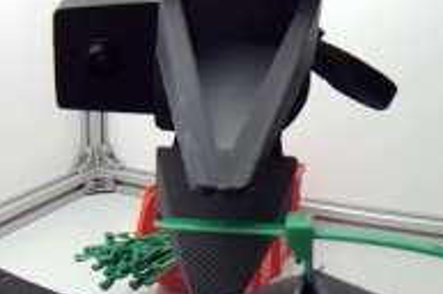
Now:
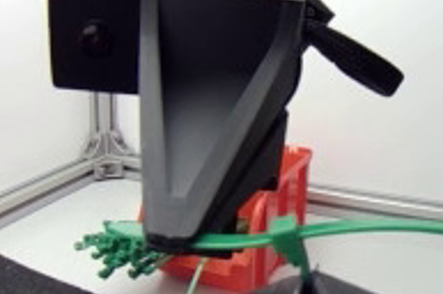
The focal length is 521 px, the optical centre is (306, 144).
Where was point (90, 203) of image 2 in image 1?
[83, 216]
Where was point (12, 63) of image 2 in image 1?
[7, 77]
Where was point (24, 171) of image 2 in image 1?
[17, 184]
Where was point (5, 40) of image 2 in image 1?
[0, 53]
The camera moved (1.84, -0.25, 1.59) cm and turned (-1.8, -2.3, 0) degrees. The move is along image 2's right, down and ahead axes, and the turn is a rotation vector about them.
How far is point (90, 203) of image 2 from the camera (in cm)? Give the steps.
In image 1: (83, 216)
Lens distortion: too large to triangulate
Depth ≈ 79.5 cm
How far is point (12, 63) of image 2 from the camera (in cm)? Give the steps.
In image 1: (7, 77)
Lens distortion: too large to triangulate
Depth ≈ 71.9 cm
